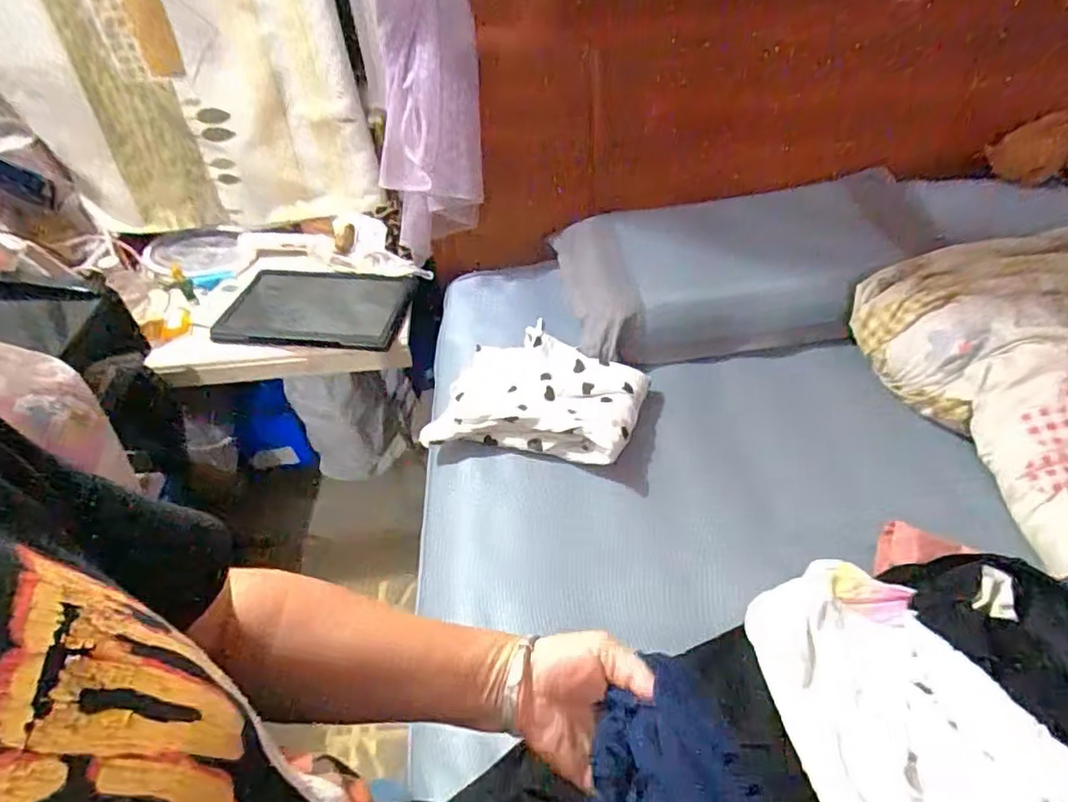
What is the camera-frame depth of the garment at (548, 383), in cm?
94.4
